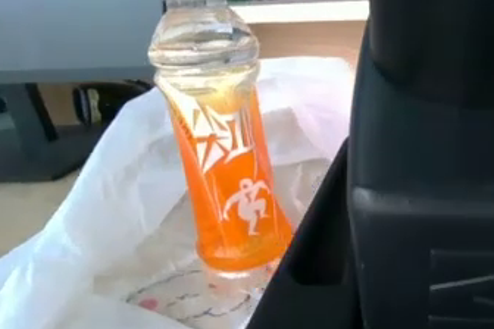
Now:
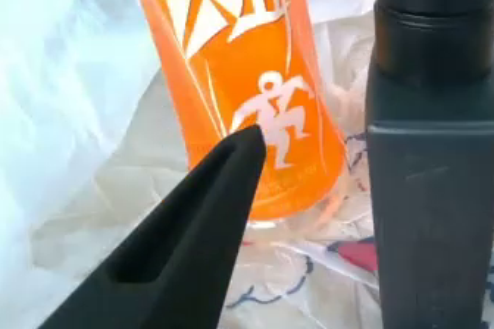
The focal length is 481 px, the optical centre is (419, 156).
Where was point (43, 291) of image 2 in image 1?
[95, 305]
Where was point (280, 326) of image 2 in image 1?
[220, 326]
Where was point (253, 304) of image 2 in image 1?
[209, 316]
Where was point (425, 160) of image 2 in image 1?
moved
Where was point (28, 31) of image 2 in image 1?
[117, 164]
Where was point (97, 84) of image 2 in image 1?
[148, 196]
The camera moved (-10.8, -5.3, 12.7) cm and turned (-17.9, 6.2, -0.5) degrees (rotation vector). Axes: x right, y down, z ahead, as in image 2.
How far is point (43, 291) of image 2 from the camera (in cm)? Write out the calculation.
Same point in image 1: (95, 305)
Lens distortion: too large to triangulate
Depth by eye ≈ 18.0 cm
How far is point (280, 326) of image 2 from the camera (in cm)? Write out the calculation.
Same point in image 1: (220, 326)
Lens distortion: small
With the camera's turn undone = (220, 326) rotated by (17.9, -6.2, 0.5) degrees = (169, 171)
Disparity in y = 171 - 326 = -155 px
Pixels from centre = 171 - 156 = 15 px
Depth = (focal length * move down - pixels from centre * move ahead) / disparity = (481 * (-5.3) - 15 * 12.7) / (-155) = (-2549.3 - 190.5) / (-155) = -2739.8 / (-155) = 17.7 cm
